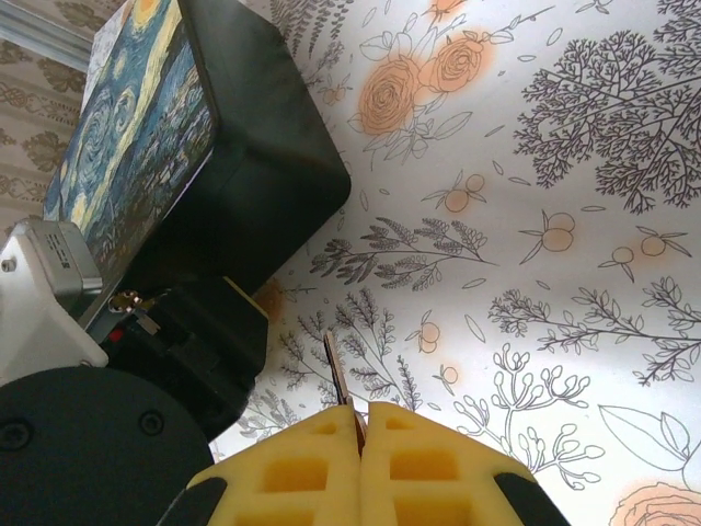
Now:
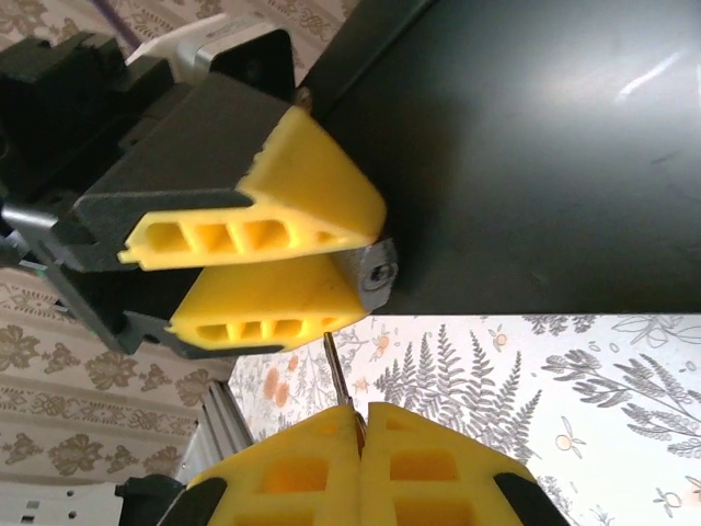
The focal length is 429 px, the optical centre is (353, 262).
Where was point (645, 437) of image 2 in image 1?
[247, 438]
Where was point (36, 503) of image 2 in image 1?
out of view
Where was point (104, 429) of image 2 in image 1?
out of view
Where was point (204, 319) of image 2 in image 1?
out of view
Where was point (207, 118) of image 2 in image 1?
out of view
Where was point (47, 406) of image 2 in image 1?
out of view
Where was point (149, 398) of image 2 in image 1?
out of view
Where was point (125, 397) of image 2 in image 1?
out of view
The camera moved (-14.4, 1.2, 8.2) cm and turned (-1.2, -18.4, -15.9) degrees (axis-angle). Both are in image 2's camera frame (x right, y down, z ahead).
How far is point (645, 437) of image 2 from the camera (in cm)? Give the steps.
Match in image 1: (247, 438)
Lens distortion: small
Without the rotation = (247, 438) rotated by (1.2, 18.4, 15.9) degrees = (345, 405)
Parallax in x = 345 - 645 = -300 px
Pixels from centre = 345 - 353 = -8 px
Depth = (focal length * move right - pixels from centre * move ahead) / parallax = (429 * (-14.4) - (-8) * 8.2) / (-300) = (-6177.6 - (-65.6)) / (-300) = -6112 / (-300) = 20.4 cm
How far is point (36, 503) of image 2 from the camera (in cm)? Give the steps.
Match in image 1: out of view, so can't triangulate
Depth: about 33.6 cm
